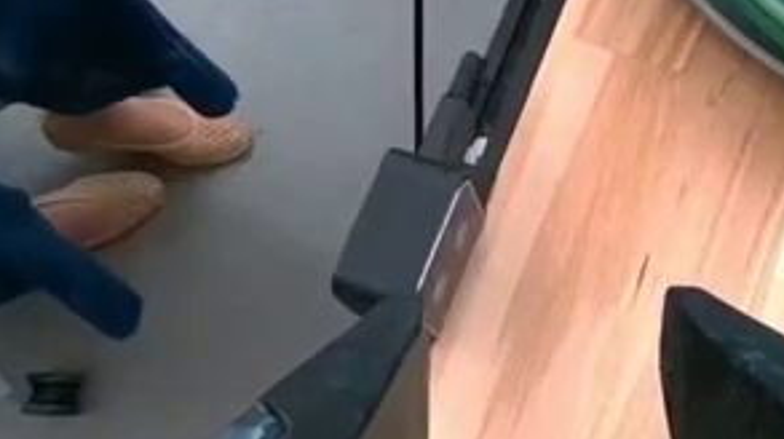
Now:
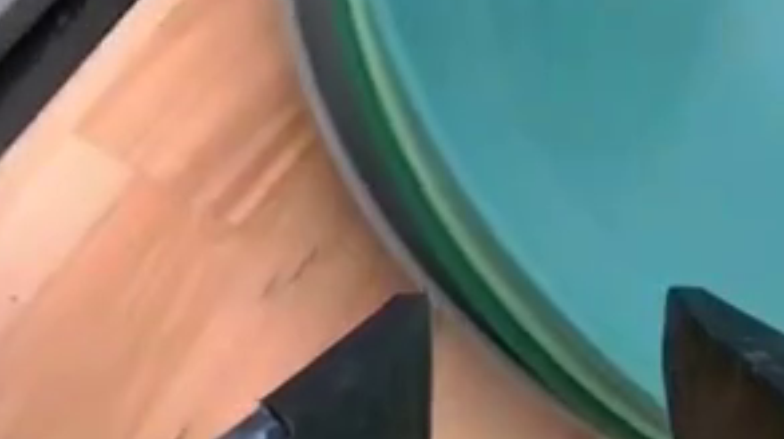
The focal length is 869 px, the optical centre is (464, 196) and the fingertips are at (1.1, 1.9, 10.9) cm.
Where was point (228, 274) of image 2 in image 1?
[683, 99]
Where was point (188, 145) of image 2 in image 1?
[637, 33]
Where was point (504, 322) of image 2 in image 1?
out of view
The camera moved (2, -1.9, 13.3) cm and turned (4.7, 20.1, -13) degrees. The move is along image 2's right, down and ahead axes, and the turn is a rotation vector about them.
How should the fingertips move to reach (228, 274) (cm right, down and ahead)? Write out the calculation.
In image 1: (683, 99)
Lens distortion: small
Without the rotation = (683, 99) rotated by (-4.7, -20.1, 13) degrees = (383, 188)
Shift in x = 383 - 228 = 155 px
Pixels from centre = 383 - 464 = -81 px
Depth = (focal length * move right - pixels from centre * move ahead) / shift = (869 * 2 - (-81) * 13.3) / 155 = (1738 - (-1077.3)) / 155 = 2815.3 / 155 = 18.2 cm
Right of the camera = (x - centre x) * depth / focal length = (228 - 464) * 18.2 / 869 = -4.9 cm
Down from the camera = (y - centre y) * depth / focal length = (274 - 196) * 18.2 / 869 = 1.6 cm
Offset = (right, down, depth) - fingertips = (-4.9, 1.6, 18.2) - (1.1, 1.9, 10.9) = (-6.0, -0.3, 7.3) cm
Between the fingers? no
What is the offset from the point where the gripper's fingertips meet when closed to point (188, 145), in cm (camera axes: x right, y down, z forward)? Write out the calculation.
In image 1: (637, 33)
Lens distortion: small
Without the rotation = (637, 33) rotated by (-4.7, -20.1, 13) degrees = (355, 115)
Shift in x = 355 - 188 = 167 px
Pixels from centre = 355 - 464 = -109 px
Depth = (focal length * move right - pixels from centre * move ahead) / shift = (869 * 2 - (-109) * 13.3) / 167 = (1738 - (-1449.7)) / 167 = 3187.7 / 167 = 19.1 cm
Right of the camera = (x - centre x) * depth / focal length = (188 - 464) * 19.1 / 869 = -6.1 cm
Down from the camera = (y - centre y) * depth / focal length = (145 - 196) * 19.1 / 869 = -1.1 cm
Offset = (right, down, depth) - fingertips = (-6.1, -1.1, 19.1) - (1.1, 1.9, 10.9) = (-7.2, -3.0, 8.2) cm
Between the fingers? no
